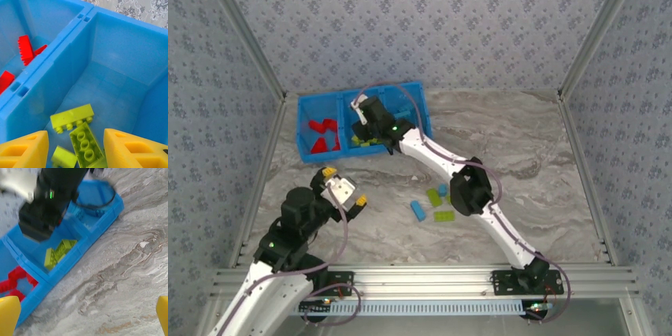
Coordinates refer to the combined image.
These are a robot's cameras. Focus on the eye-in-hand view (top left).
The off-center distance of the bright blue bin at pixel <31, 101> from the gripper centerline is five centimetres left.
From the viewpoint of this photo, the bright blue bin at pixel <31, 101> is fifteen centimetres away.
